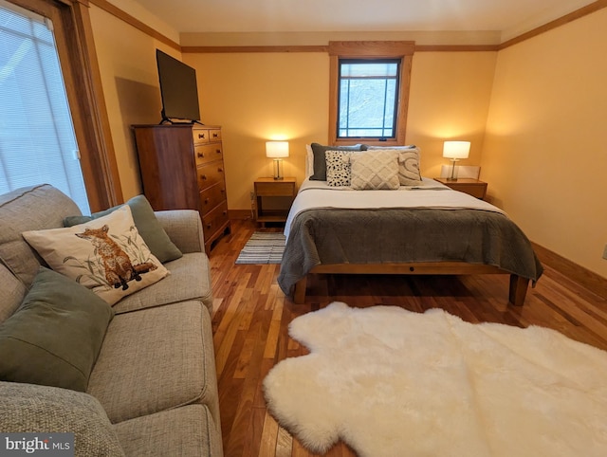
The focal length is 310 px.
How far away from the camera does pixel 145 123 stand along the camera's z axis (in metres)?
2.96

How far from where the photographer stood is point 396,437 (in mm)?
1223

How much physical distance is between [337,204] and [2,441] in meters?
2.02

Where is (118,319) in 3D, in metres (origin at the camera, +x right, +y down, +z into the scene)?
(-0.77, 0.37, 1.26)

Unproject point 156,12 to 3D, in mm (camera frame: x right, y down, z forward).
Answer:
(-1443, -2125, 3014)

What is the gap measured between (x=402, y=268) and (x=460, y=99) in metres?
2.81

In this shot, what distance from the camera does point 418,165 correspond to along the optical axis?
127 inches

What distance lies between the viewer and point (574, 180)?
2.60 metres

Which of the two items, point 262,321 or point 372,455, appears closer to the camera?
point 372,455

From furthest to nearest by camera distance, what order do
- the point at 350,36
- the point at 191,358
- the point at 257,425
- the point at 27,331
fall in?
the point at 350,36, the point at 257,425, the point at 191,358, the point at 27,331

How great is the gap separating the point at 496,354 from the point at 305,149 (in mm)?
3119

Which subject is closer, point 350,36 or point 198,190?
point 198,190

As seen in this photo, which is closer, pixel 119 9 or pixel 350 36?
pixel 119 9

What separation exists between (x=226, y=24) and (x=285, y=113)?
3.74ft

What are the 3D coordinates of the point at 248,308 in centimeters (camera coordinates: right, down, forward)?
(-40, 58, 220)

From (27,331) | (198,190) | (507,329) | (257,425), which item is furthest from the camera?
(198,190)

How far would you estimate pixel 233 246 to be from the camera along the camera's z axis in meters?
3.38

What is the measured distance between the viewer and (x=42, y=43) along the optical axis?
75.7 inches

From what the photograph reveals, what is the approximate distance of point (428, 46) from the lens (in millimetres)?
3648

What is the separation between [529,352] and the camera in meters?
1.70

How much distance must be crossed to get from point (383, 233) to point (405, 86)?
2.55 meters

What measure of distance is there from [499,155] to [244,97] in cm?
317

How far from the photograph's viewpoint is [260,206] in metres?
4.02
